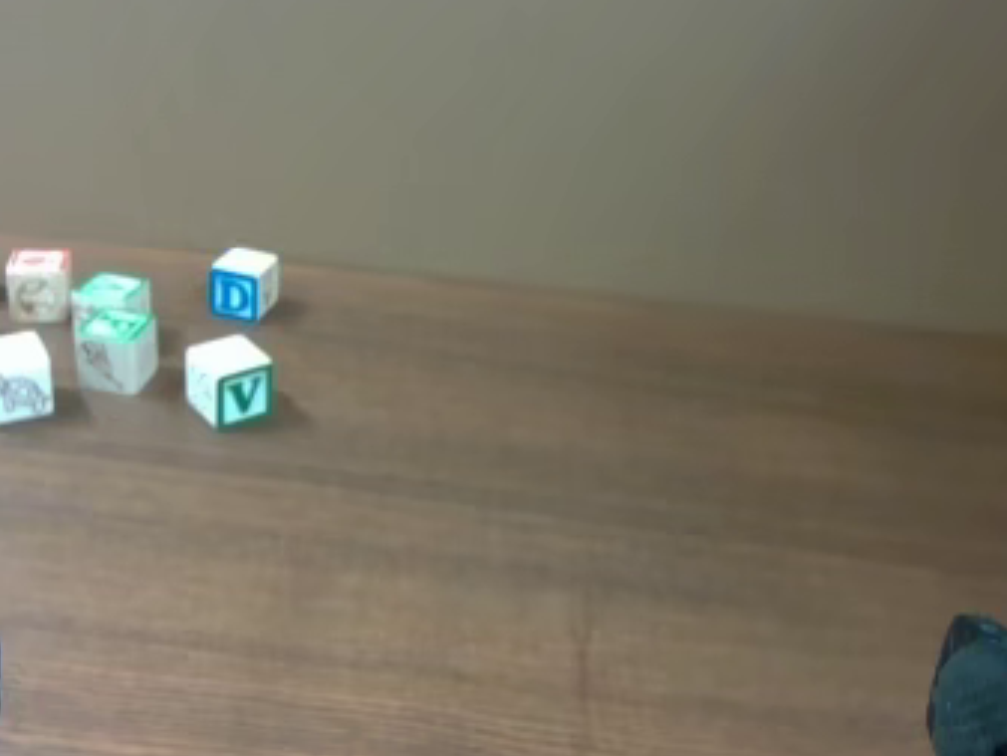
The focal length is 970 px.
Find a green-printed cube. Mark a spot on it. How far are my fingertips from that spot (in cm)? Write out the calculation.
Where the fingertips would meet: pixel (464, 660), depth ≈ 9.5 cm
Green-printed cube: pixel (121, 333), depth ≈ 45.3 cm
Ahead = object depth - fingertip depth = 45.3 - 9.5 = 35.8 cm
Right of the fingertips ≈ -16.1 cm
Down from the fingertips ≈ -2.1 cm
Distance = √(ahead² + right² + down²) = √(35.8² + (-16.1)² + (-2.1)²) = 39.3 cm
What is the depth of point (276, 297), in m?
0.576
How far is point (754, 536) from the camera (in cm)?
41.9
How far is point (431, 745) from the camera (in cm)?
30.4
